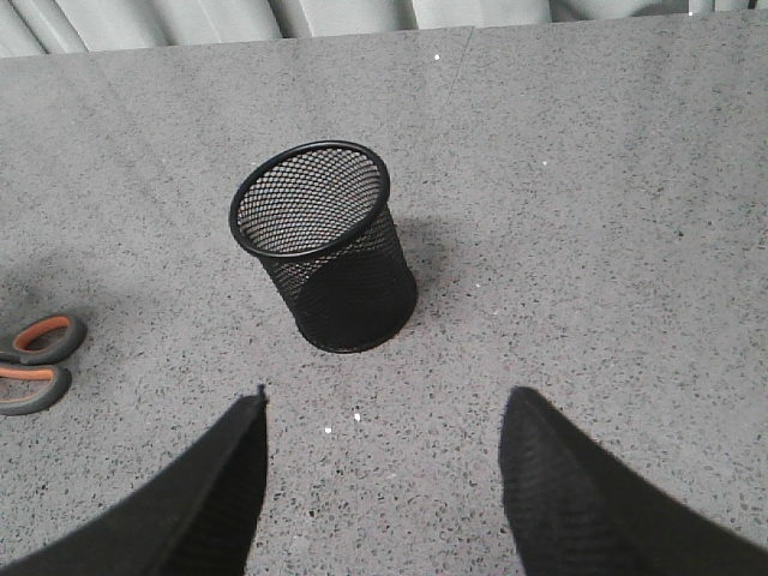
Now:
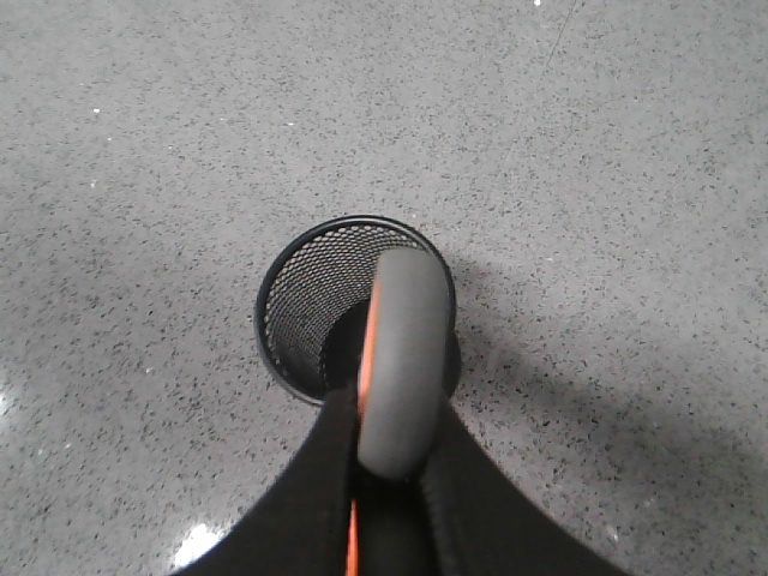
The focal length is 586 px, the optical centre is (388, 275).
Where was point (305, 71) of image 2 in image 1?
[262, 129]
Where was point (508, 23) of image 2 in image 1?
[417, 71]
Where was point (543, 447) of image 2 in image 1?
[496, 329]
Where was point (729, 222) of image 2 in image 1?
[611, 151]
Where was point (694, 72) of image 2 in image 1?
[563, 70]
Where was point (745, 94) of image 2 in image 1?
[604, 74]
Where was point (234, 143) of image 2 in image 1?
[208, 184]
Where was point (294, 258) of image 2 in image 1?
[258, 186]
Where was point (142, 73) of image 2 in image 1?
[128, 156]
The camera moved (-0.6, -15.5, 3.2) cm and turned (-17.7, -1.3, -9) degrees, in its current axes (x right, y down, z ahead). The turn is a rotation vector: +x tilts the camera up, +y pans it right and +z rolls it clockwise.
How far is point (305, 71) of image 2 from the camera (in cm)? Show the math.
In image 1: (262, 129)
Lens distortion: small
Corrected for the turn = (262, 129) rotated by (17.7, 1.3, 9) degrees = (302, -106)
Disparity in y = -106 - 71 = -177 px
Pixels from centre = -106 - 275 = -381 px
Depth = (focal length * move down - pixels from centre * move ahead) / disparity = (586 * (-15.5) - (-381) * 3.2) / (-177) = (-9083 - (-1219.2)) / (-177) = -7863.8 / (-177) = 44.4 cm
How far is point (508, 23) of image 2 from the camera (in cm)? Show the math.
In image 1: (417, 71)
Lens distortion: small
Corrected for the turn = (417, 71) rotated by (17.7, 1.3, 9) degrees = (490, -155)
Disparity in y = -155 - 23 = -178 px
Pixels from centre = -155 - 275 = -430 px
Depth = (focal length * move down - pixels from centre * move ahead) / disparity = (586 * (-15.5) - (-430) * 3.2) / (-178) = (-9083 - (-1376)) / (-178) = -7707 / (-178) = 43.3 cm
